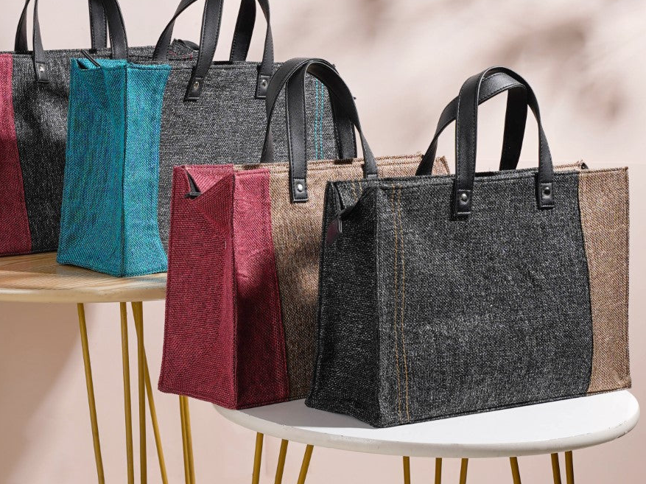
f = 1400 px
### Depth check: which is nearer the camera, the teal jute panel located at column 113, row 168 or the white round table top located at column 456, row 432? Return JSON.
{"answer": "white round table top"}

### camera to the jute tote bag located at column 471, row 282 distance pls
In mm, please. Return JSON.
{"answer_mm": 1499}

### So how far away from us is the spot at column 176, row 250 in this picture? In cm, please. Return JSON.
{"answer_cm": 158.9}

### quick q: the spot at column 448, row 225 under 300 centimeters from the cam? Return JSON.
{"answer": true}

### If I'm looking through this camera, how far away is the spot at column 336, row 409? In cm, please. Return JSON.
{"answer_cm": 149.2}

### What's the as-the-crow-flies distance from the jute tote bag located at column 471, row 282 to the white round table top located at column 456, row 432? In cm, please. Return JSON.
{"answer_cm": 16.3}

